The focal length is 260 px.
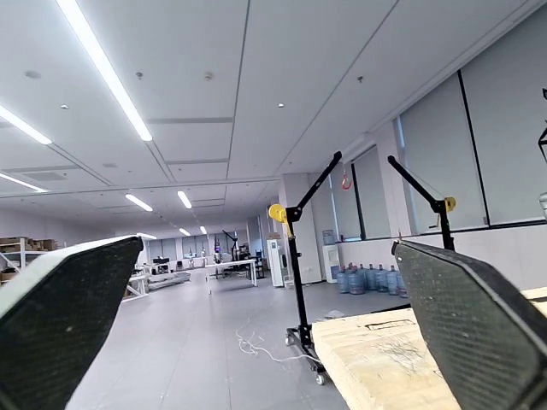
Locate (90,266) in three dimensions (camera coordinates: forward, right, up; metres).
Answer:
(0.066, -0.046, -0.011)

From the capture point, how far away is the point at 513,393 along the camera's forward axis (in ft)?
0.150

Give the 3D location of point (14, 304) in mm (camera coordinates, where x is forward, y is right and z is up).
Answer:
(45, -46, -14)

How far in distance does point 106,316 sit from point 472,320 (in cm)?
9.2

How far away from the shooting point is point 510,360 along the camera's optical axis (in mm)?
47

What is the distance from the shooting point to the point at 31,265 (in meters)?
0.056

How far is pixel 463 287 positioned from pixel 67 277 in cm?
8.9

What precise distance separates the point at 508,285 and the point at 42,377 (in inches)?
3.70

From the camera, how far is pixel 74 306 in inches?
2.32

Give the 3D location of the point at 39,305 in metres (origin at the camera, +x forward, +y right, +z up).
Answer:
(0.049, -0.044, -0.016)

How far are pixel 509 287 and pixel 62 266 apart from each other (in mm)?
94

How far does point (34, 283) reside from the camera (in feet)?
0.162

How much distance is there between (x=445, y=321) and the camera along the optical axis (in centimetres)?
6.7

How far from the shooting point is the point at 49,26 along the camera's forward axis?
155.6cm

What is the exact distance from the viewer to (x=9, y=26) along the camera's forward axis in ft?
4.871

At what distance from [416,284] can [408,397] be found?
155 mm

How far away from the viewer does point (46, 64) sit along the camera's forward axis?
1.818m
